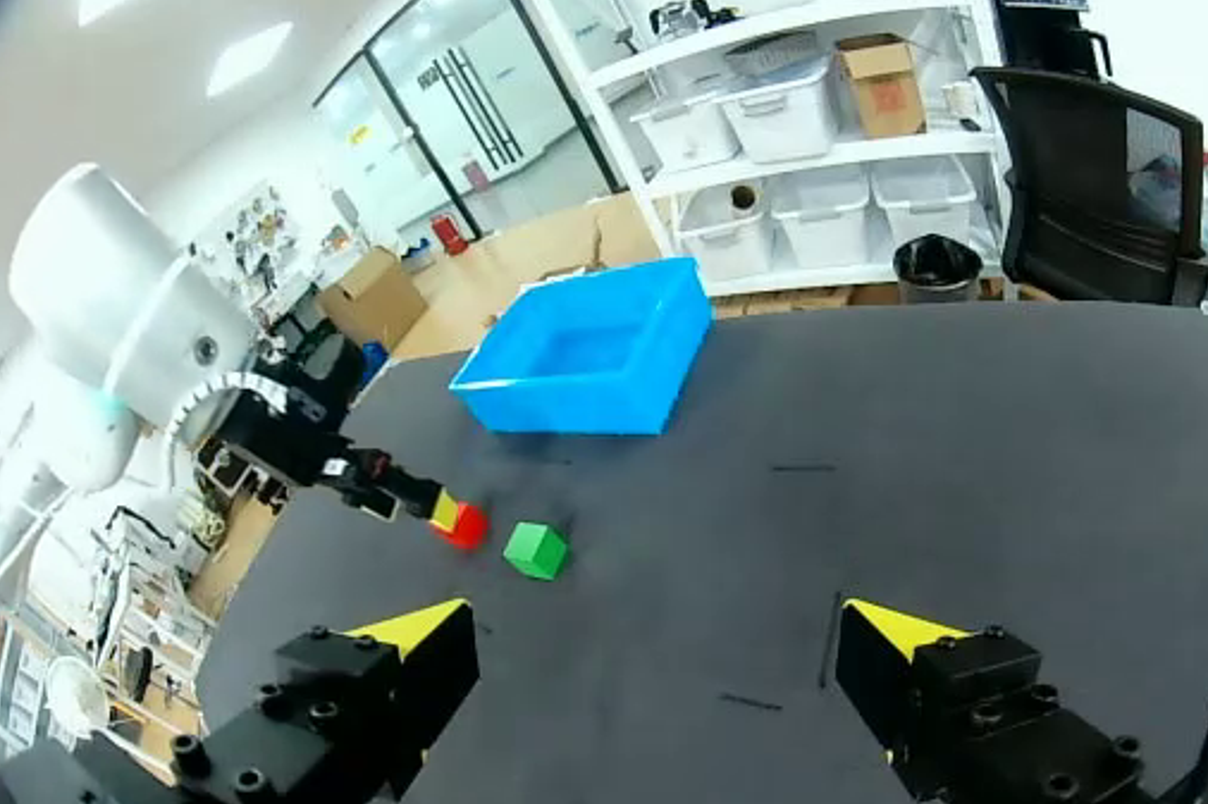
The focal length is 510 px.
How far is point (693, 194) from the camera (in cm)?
166.7
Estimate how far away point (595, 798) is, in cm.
23.3
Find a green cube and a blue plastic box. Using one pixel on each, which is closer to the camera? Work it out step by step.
Green cube: at (533, 549), depth ≈ 34.2 cm
Blue plastic box: at (588, 354), depth ≈ 54.3 cm
Depths: 34.2 < 54.3
Closer: green cube
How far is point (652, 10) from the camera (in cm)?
113.0
